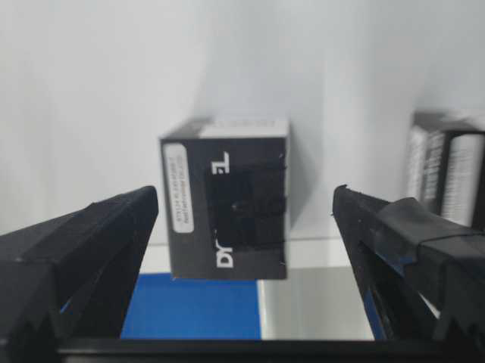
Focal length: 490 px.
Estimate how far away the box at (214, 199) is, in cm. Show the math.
True size ~ 4.7 cm
Opposite edges: (165, 199), (286, 199)
Apparent size = 286 - 165 = 121 px
Distance from the camera = focal length * true size / apparent size = 490 * 4.7 / 121 = 19.0 cm
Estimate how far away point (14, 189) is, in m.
0.260
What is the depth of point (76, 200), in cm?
25.8
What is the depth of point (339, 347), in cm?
7.3
